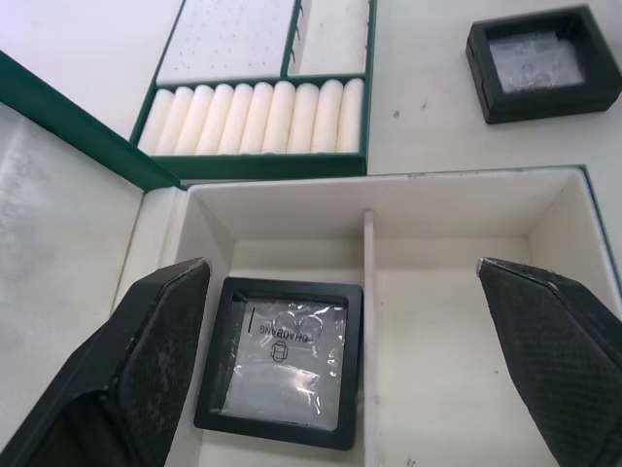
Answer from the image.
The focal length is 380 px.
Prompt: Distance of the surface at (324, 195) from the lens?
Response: roughly 6.5 inches

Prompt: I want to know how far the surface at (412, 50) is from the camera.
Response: roughly 10.5 inches

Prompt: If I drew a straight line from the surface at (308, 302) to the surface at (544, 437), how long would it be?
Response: roughly 4.8 inches

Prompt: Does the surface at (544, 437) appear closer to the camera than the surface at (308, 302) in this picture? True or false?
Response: true

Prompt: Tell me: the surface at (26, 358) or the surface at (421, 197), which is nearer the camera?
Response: the surface at (26, 358)

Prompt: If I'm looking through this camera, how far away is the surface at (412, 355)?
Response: roughly 6.9 inches

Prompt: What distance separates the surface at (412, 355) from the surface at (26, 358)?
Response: roughly 5.9 inches

